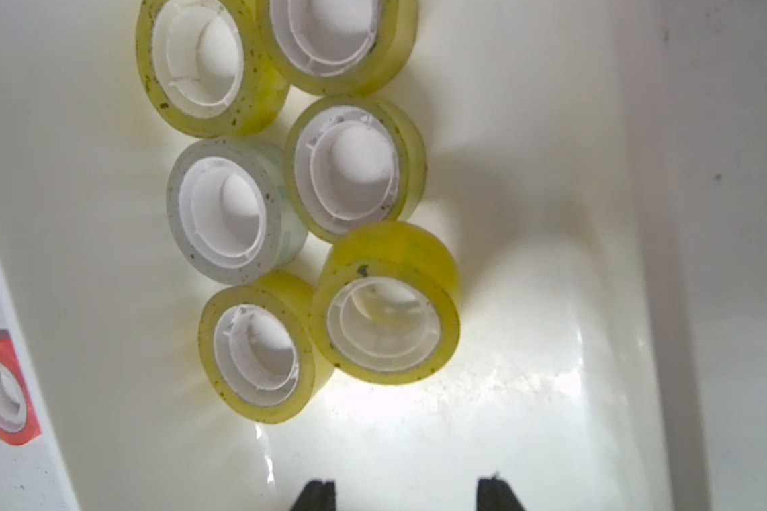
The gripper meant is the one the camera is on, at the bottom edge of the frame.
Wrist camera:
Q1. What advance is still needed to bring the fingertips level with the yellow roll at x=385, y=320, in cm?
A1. 5.9 cm

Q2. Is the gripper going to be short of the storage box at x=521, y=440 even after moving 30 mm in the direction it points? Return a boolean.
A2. true

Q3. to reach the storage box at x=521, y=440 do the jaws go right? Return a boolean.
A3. true

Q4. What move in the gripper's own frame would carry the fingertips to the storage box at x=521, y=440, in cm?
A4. right by 4.1 cm, down by 3.6 cm and forward by 4.7 cm

